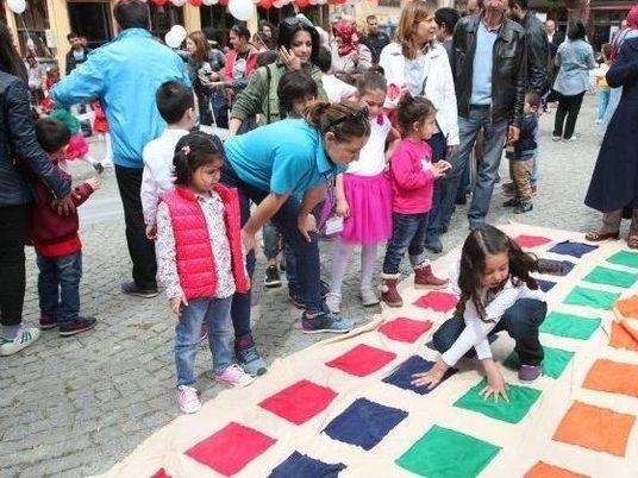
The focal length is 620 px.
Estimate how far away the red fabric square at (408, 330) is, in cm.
345.4
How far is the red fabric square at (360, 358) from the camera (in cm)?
311.9
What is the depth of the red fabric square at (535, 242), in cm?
487.9
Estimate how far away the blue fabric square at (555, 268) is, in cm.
426.6
